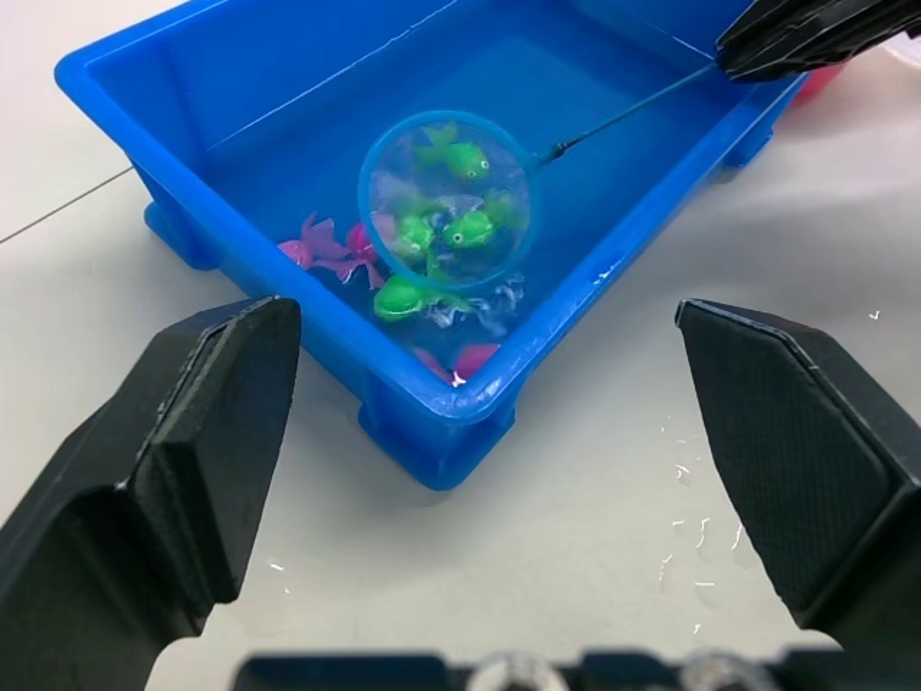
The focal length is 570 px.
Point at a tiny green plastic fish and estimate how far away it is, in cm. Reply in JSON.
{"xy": [471, 231], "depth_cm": 22.5}
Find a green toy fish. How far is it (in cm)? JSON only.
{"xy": [397, 301], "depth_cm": 22.0}
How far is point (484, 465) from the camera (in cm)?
22.7
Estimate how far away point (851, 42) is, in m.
0.17
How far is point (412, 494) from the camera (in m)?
0.22
